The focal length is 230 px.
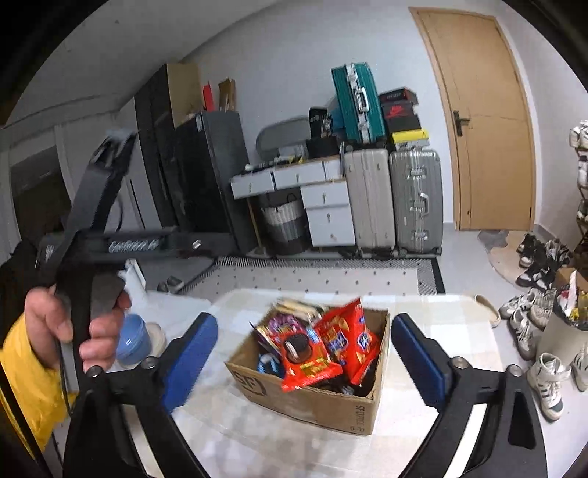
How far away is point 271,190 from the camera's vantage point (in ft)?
6.827

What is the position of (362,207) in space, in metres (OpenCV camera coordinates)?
(0.489, -0.388, 1.837)

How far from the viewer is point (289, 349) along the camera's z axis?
270 mm

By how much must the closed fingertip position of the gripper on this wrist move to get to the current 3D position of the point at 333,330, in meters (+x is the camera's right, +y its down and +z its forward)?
(0.037, 0.062, 0.148)

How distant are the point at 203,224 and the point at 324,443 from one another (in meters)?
2.662

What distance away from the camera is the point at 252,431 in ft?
0.902

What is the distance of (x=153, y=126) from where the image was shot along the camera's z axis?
222.9 centimetres

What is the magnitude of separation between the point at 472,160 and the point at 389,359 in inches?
100.02

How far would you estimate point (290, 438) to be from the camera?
25.9 centimetres

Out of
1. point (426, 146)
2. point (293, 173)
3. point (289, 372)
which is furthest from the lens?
point (293, 173)

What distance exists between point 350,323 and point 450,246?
2.092 m

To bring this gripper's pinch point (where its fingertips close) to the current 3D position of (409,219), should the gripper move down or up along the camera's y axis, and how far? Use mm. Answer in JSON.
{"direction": "up", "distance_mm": 317}

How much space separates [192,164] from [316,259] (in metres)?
1.748

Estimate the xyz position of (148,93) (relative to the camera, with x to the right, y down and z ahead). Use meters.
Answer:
(-2.259, -2.327, 2.025)

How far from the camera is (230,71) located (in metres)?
2.095

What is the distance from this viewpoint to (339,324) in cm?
27.5

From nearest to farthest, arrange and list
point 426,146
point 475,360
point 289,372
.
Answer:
point 289,372 < point 475,360 < point 426,146

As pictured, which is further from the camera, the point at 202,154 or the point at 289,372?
the point at 202,154

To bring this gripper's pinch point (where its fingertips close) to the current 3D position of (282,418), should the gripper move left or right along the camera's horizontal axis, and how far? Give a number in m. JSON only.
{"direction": "left", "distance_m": 0.037}

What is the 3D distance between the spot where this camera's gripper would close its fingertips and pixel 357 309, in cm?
15.8

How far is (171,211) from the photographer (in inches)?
107.07

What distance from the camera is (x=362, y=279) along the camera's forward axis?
5.564ft

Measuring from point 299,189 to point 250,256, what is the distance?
96.5 cm

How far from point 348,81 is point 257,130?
1.335 meters

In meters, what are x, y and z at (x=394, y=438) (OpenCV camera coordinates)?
(0.131, 0.265, 0.223)

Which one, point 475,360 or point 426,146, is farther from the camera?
point 426,146

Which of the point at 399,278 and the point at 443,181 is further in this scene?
the point at 443,181
